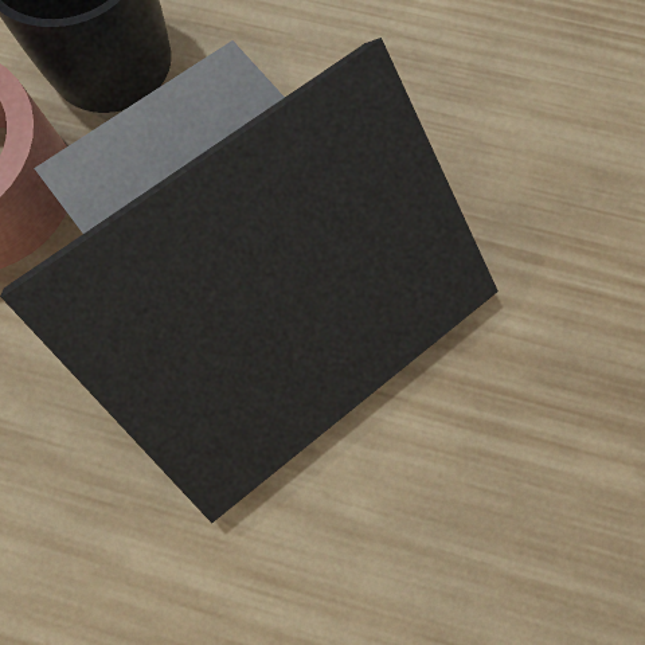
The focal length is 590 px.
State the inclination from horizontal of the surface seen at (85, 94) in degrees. 86°
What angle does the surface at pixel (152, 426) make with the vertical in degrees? 51°
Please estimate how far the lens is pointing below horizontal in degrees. 74°
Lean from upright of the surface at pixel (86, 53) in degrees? 1°
